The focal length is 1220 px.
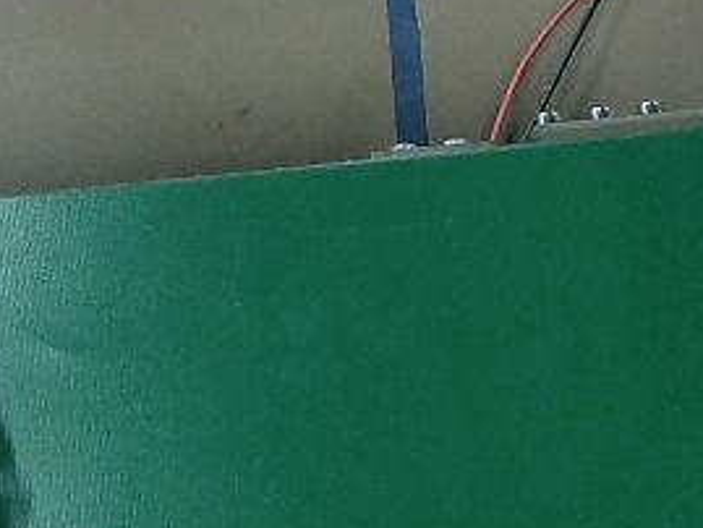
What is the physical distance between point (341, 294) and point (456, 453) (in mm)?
52

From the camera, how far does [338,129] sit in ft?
1.314

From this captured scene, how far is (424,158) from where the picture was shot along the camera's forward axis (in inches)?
12.89

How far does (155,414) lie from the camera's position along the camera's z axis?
0.328m

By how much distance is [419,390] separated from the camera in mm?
325

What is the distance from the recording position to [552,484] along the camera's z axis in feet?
1.055

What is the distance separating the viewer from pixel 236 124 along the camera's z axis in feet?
1.320

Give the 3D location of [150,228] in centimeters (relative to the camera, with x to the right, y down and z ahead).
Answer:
(-5.4, -1.0, 33.0)

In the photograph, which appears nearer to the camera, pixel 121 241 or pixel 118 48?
pixel 121 241

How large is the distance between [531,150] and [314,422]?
0.093 metres

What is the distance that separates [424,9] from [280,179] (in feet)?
0.344

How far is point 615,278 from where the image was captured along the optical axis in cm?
32.4

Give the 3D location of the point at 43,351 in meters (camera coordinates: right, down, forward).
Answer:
(-0.082, 0.023, 0.331)

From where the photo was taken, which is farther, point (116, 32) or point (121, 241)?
point (116, 32)

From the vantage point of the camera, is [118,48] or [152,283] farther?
[118,48]

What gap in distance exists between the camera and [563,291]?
325 millimetres

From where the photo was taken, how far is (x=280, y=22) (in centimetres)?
40.4

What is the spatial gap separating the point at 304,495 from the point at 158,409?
0.148 feet

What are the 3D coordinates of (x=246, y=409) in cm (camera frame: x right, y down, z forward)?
(-2.8, 3.9, 32.7)

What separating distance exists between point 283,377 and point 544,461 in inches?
2.87

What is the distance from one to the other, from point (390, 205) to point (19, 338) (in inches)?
4.15
